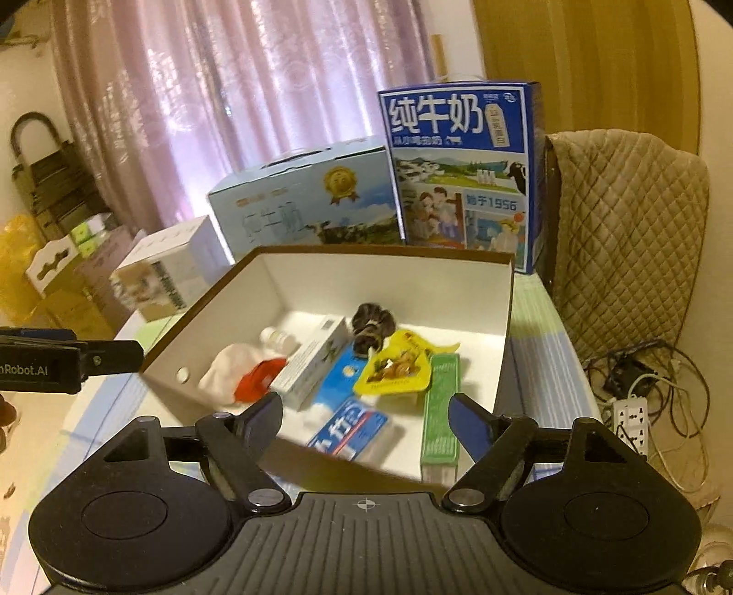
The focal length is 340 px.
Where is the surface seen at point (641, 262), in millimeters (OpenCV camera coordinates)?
(545, -109, 510)

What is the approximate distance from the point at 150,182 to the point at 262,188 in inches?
56.11

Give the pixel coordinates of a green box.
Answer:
(441, 408)

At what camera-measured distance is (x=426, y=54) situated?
978mm

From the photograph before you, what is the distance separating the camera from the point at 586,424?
0.254 feet

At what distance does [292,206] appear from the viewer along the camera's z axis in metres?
0.473

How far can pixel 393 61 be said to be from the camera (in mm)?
1004

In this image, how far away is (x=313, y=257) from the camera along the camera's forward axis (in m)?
0.429

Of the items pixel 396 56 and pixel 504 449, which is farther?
pixel 396 56

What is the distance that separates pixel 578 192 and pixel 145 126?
1744mm

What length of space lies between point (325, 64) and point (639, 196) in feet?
3.891

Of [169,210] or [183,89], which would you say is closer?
[183,89]

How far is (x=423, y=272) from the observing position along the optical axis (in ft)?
1.245

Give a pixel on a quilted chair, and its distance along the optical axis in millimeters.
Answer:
[628,238], 492 millimeters

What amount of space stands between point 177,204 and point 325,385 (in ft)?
5.119

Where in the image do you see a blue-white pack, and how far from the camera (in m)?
[351, 428], 0.304 m

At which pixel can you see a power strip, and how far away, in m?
(635, 419), 0.460 m

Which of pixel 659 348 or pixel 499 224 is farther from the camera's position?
pixel 659 348

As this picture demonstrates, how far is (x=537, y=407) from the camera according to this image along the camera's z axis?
1.019 ft

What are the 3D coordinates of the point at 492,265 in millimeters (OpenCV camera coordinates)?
(130, -53, 335)

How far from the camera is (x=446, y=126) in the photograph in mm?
403
